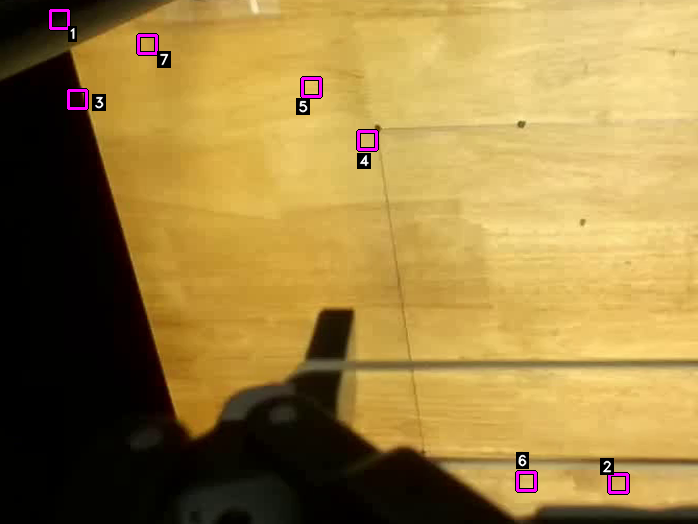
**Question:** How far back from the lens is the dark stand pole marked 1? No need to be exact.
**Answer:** approx. 360 millimeters

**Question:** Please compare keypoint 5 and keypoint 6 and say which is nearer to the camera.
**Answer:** keypoint 5

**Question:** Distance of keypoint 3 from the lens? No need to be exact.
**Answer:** approx. 617 millimeters

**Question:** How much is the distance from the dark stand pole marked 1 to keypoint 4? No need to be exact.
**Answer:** approx. 246 millimeters

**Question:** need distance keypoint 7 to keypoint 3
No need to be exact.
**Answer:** approx. 90 millimeters

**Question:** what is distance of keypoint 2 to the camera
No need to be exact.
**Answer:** approx. 660 millimeters

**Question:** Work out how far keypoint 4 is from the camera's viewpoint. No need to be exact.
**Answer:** approx. 557 millimeters

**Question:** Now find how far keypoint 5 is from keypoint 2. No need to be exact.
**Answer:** approx. 428 millimeters

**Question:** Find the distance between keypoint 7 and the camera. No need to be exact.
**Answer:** approx. 564 millimeters

